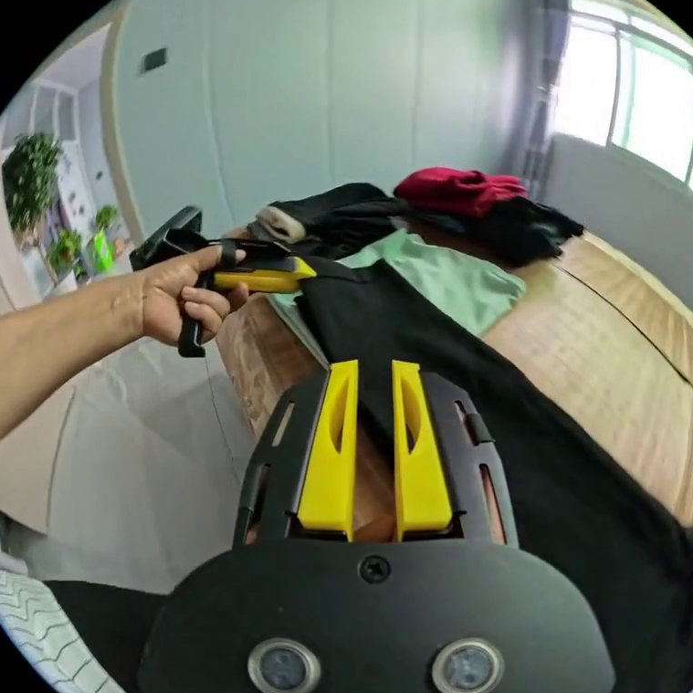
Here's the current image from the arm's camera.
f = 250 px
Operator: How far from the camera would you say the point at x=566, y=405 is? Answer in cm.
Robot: 27 cm
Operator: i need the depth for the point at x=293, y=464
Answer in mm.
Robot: 72 mm
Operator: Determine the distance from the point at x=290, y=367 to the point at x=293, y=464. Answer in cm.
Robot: 28 cm
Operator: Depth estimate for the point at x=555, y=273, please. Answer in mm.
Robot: 552 mm
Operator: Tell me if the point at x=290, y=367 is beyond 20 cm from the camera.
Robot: yes
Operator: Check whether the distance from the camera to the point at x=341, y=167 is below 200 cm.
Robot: yes
